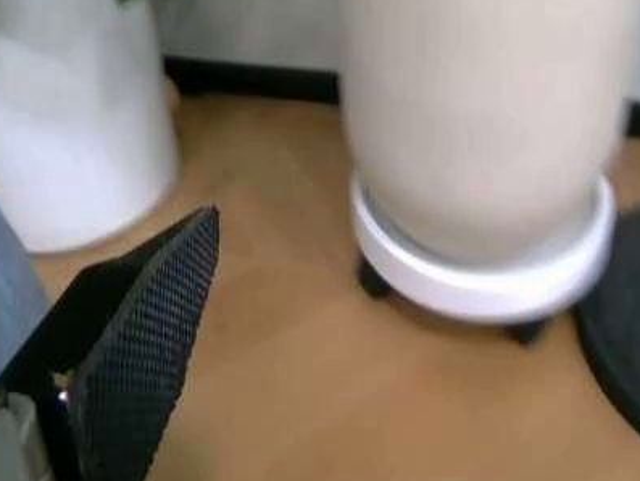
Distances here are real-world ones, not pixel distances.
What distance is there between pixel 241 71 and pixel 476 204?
0.83 metres

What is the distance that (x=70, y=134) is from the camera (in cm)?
88.3

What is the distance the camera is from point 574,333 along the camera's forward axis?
0.71 meters

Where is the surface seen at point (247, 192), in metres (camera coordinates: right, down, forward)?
(-0.138, -0.070, 1.038)

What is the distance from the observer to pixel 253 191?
104.1 cm

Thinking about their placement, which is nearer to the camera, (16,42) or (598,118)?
(598,118)

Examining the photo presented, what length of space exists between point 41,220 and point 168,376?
958 mm

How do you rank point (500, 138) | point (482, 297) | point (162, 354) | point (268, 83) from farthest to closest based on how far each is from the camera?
point (268, 83) → point (482, 297) → point (500, 138) → point (162, 354)

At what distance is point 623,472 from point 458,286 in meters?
0.25

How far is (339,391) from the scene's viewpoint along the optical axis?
0.71 m

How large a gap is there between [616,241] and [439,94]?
394 mm

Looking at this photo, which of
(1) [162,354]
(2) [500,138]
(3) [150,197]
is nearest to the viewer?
(1) [162,354]

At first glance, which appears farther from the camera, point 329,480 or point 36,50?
point 36,50

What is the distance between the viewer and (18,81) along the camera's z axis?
826 mm

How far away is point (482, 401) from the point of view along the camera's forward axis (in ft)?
2.20

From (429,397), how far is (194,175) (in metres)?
0.63

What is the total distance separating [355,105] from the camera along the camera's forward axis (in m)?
0.68

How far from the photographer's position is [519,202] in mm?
591

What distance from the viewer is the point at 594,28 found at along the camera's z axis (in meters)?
0.50

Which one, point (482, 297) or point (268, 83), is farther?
point (268, 83)

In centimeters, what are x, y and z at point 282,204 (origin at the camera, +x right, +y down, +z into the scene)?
(-6.8, -5.2, 100.3)

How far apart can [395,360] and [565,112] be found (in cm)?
34.0

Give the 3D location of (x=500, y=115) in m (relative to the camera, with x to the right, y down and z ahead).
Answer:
(0.194, -0.101, 0.541)
